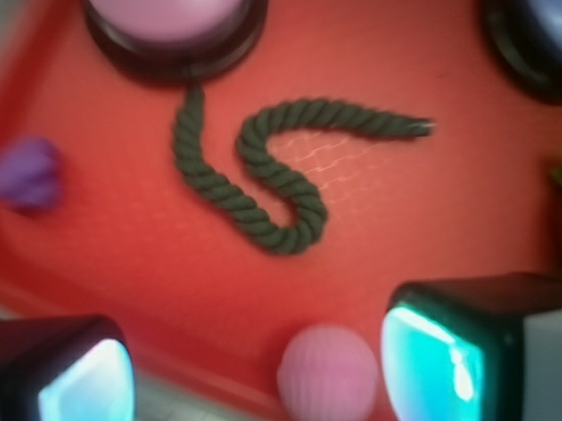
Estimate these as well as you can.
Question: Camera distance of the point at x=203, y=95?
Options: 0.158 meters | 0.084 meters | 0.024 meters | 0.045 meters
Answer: 0.158 meters

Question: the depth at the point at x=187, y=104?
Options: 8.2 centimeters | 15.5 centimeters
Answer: 15.5 centimeters

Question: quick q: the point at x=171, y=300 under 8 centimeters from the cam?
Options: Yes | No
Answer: No

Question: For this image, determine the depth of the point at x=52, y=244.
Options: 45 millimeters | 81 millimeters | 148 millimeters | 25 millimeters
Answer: 148 millimeters

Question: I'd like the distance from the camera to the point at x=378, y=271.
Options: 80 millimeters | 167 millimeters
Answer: 167 millimeters

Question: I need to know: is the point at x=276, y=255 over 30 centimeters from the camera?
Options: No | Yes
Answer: No

